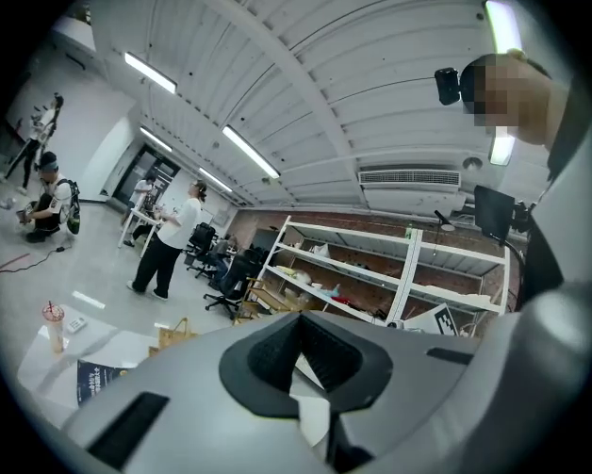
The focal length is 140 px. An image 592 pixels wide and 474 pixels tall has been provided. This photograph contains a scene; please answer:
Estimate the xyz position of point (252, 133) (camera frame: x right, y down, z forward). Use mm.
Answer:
(-784, -1862, 2167)

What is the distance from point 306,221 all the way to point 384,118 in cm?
236.9

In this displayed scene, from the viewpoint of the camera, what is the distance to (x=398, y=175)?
1466 millimetres

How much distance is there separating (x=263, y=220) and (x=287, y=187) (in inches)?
55.21

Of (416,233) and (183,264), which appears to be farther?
(183,264)

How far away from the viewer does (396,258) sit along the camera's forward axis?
171.6 centimetres

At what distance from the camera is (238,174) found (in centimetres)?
398.7

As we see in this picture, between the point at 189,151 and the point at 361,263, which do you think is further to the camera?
the point at 189,151

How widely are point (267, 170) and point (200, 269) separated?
281.3 cm

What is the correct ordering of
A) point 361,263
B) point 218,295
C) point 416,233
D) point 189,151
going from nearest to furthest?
point 416,233 < point 361,263 < point 218,295 < point 189,151

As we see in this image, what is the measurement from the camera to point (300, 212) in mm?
3480

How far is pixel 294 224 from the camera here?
2.46 metres

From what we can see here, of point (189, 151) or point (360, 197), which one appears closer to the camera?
point (360, 197)

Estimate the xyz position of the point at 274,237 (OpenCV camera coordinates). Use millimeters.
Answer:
(-439, 20, 2924)

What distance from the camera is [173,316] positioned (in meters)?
1.29

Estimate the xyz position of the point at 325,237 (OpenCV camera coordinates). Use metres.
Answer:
(0.512, 0.016, 2.420)

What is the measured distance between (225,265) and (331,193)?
9.295 ft

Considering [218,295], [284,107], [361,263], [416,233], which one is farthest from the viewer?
[218,295]

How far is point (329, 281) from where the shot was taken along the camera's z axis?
222.5cm

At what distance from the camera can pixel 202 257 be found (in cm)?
311.0

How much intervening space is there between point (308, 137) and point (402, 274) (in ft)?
6.96

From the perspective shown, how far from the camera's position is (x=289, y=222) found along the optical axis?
8.398 feet

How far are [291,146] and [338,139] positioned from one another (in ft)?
3.07
